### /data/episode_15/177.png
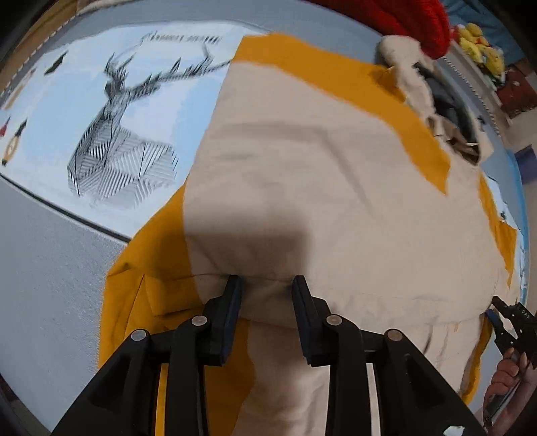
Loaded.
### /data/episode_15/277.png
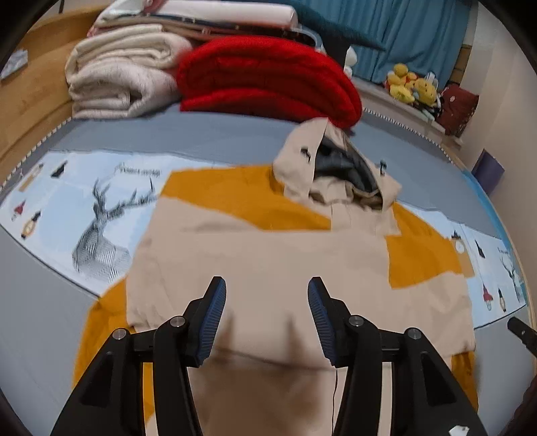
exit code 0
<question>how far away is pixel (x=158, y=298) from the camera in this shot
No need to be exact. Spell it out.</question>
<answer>one hundred ninety millimetres</answer>
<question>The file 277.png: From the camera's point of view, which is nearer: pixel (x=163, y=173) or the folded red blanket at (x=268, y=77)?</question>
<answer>pixel (x=163, y=173)</answer>
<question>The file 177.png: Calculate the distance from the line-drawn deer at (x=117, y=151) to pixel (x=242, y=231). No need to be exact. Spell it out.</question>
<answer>one hundred thirty-two millimetres</answer>
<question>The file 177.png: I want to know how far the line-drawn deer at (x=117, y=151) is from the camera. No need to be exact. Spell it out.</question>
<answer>one hundred thirty-two millimetres</answer>
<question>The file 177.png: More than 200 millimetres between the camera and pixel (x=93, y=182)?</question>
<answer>no</answer>
